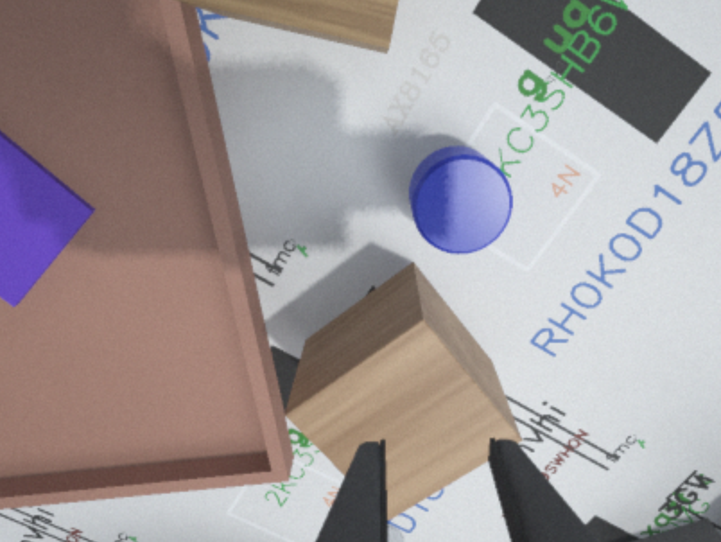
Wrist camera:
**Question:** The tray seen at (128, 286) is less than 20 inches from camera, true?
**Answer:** yes

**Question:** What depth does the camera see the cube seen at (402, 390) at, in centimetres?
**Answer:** It's 16.1 centimetres away.

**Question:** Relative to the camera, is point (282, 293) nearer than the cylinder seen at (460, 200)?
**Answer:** no

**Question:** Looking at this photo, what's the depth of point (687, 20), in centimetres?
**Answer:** 17.3 centimetres, roughly.

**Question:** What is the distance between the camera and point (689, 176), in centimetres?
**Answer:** It's 18.8 centimetres away.

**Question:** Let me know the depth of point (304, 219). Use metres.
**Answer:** Roughly 0.198 metres from the viewpoint.

